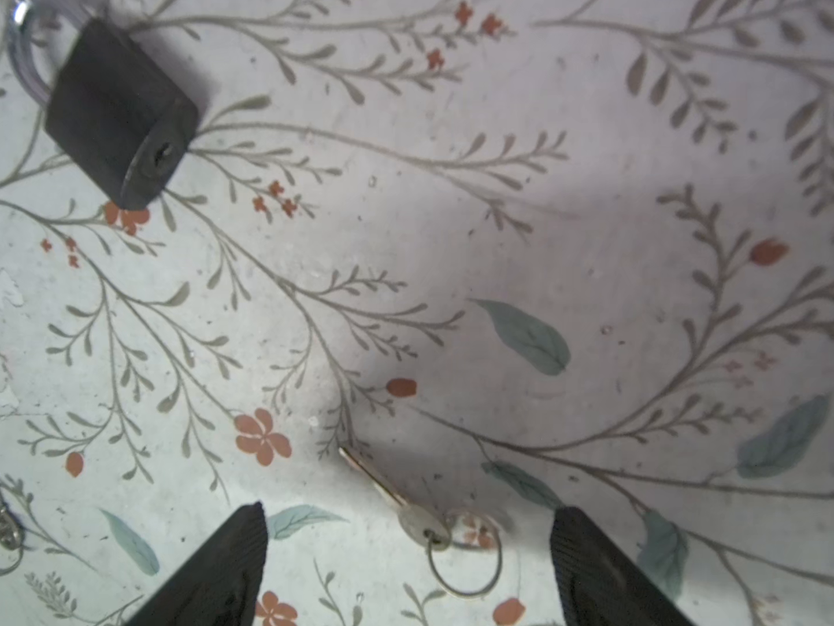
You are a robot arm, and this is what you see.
Q: how much to move the arm left or right and up or down so it lines up with the steel shackle @ 22,50
Measure in centimetres.
A: Left: 10.6 centimetres; up: 9.9 centimetres
Q: How far forward is the steel shackle @ 22,50, measured from the fingertips along where the gripper points? Measure in centimetres.
A: 6.6 centimetres
